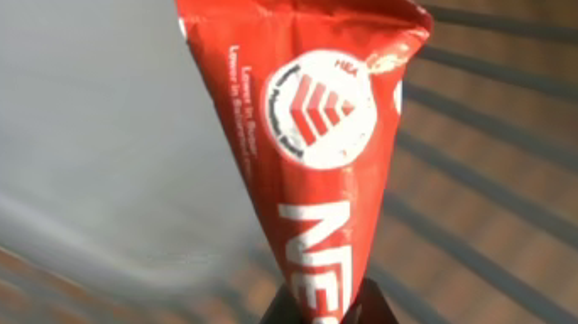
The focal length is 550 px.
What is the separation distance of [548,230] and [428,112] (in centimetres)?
9.7

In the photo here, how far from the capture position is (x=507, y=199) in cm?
27.0

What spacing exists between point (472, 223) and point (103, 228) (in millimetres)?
186

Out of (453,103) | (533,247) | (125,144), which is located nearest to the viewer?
(533,247)

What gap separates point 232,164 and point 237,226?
4.0 cm

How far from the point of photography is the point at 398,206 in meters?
0.306

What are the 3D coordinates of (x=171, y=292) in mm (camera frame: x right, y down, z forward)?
(-63, 71, 313)

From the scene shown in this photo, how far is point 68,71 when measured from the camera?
252 mm

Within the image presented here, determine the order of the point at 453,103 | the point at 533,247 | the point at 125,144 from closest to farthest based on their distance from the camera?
the point at 533,247
the point at 125,144
the point at 453,103

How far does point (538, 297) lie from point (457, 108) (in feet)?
0.366

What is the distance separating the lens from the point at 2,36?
234 mm

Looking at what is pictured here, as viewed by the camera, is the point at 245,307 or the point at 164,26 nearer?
the point at 164,26

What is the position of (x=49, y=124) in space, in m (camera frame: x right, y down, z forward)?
(-0.108, -0.018, 0.257)

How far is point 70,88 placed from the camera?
0.255 m

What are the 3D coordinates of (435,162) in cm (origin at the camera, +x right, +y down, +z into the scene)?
(8.2, 0.0, 30.3)

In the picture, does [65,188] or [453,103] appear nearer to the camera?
[65,188]

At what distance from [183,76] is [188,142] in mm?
36

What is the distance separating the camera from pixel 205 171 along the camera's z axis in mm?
306

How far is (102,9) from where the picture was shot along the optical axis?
25.0 centimetres

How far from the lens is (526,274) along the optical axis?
0.248 metres

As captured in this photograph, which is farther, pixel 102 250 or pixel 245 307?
pixel 245 307

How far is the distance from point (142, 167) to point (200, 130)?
35 millimetres

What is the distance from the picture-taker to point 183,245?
0.314m
